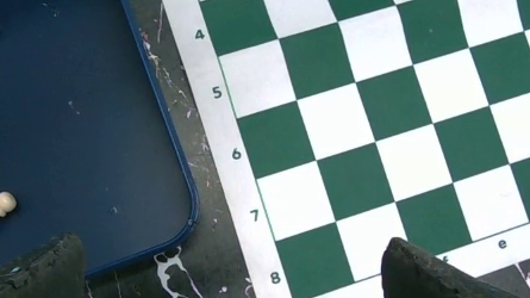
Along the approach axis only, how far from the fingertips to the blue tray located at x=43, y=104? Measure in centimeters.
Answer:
about 14.1 centimeters
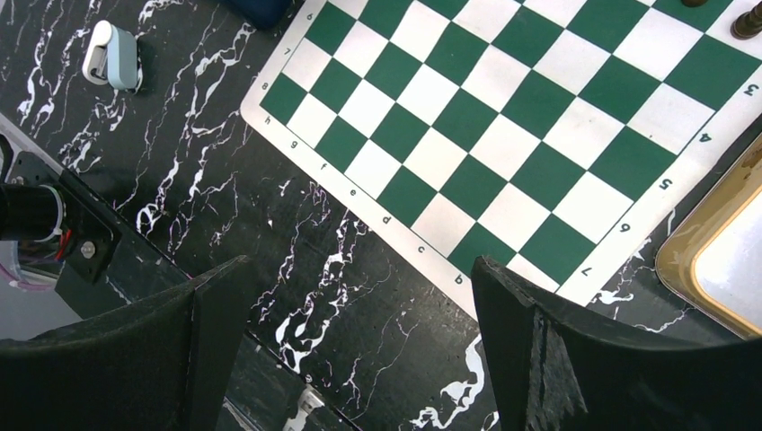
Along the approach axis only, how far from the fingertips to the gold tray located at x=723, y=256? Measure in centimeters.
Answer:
about 5.0 centimeters
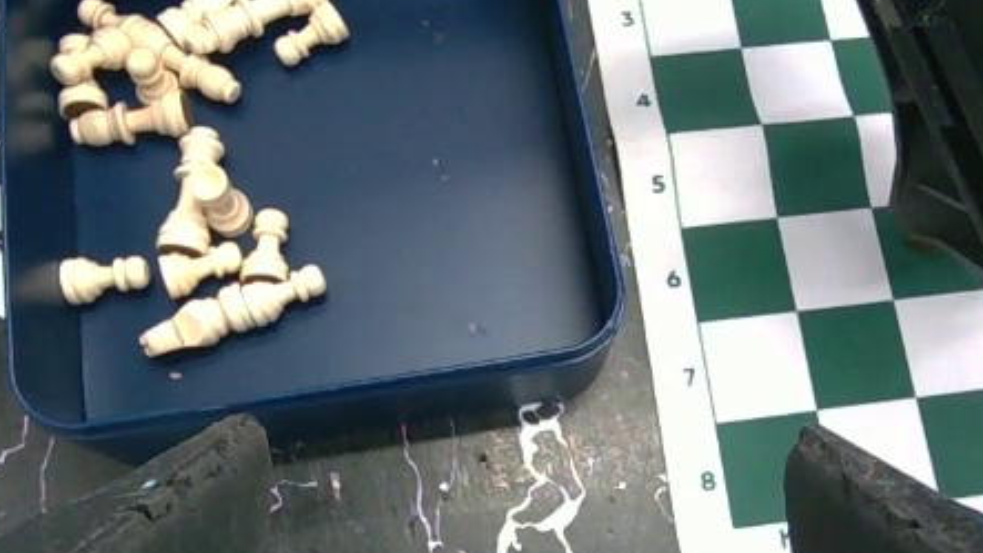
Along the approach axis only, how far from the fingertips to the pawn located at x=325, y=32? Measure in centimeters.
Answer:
about 23.5 centimeters
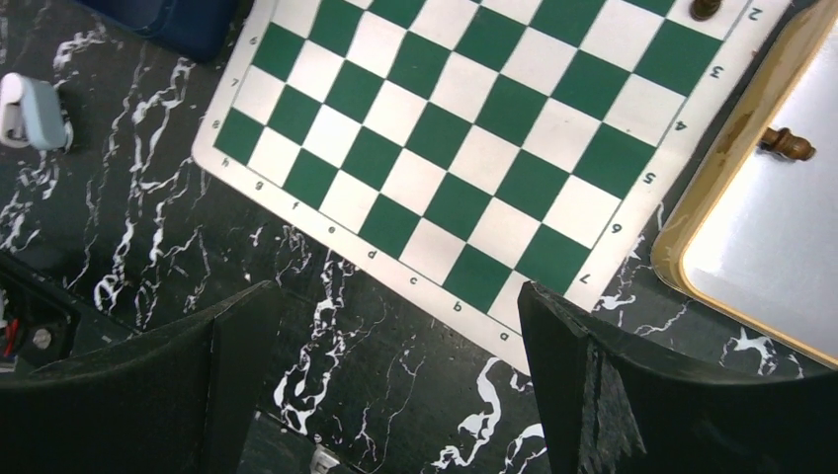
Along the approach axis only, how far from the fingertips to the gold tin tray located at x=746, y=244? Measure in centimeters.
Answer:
about 7.6 centimeters
